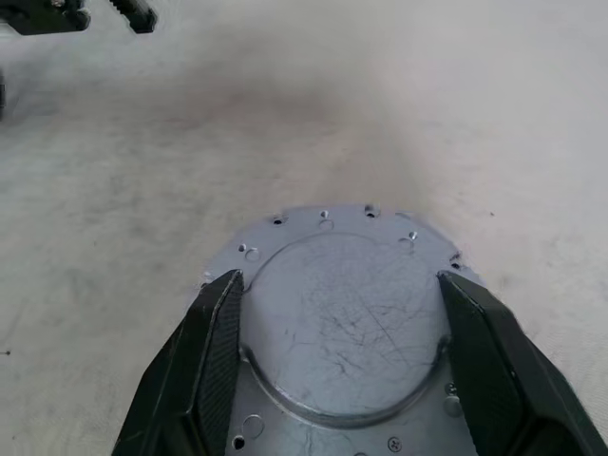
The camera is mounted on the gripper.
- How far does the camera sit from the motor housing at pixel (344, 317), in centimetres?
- About 9.8 cm from the camera.
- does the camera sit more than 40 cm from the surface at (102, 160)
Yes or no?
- no
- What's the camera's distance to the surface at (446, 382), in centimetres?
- It's 9.0 cm away.
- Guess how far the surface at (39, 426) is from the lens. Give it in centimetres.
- Approximately 11.8 cm.
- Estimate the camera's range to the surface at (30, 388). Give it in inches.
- Maybe 5.0 in.
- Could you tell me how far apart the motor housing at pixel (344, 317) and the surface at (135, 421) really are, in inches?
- About 2.1 in.
